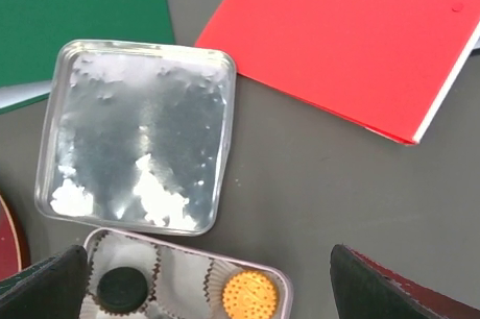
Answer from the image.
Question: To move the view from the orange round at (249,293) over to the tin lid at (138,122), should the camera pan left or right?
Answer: Left.

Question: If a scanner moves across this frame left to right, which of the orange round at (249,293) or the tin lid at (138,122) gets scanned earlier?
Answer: The tin lid.

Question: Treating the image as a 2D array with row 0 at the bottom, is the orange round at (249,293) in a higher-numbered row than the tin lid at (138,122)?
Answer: No.

